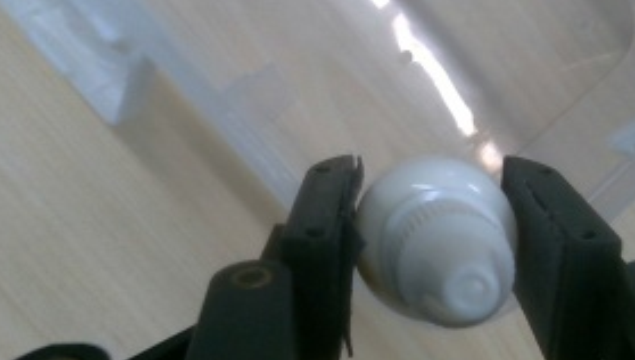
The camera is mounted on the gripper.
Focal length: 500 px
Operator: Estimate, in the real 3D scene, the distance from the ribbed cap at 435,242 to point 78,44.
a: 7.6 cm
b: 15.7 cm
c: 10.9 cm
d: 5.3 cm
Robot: b
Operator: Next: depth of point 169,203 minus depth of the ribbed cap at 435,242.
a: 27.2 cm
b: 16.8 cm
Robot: b
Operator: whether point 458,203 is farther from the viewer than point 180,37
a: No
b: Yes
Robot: a
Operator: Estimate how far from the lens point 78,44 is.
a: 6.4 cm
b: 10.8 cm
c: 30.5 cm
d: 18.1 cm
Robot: d
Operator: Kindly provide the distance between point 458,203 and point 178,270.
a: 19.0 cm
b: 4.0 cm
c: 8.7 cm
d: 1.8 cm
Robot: a
